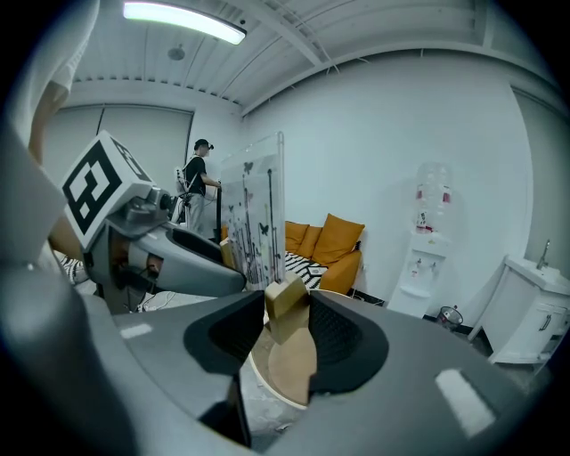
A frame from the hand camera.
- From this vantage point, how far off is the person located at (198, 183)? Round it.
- Roughly 5 ft
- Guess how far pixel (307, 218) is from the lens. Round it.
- Roughly 5 ft
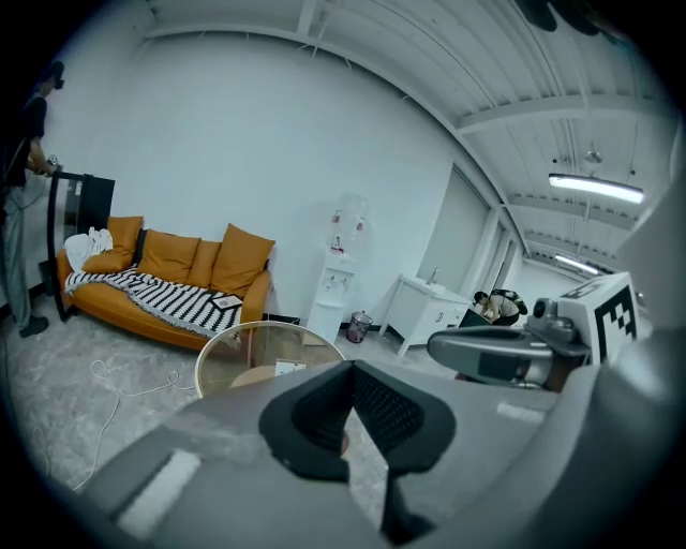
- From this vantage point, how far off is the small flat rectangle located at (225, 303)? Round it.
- Roughly 3 ft
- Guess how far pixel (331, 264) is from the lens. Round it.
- Roughly 4 ft
